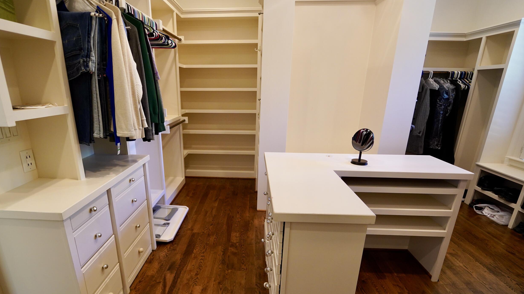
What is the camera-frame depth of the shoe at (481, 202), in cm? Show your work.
Edges: (468, 206), (492, 202)
True span across the line of sight: about 30.7 cm
Apparent span = sqrt((492 - 468)^2 + (206 - 202)^2) = 24 px
Focal length: about 250 px
Depth = focal length * true span / apparent span = 250 * 30.7 / 24 = 319.8 cm
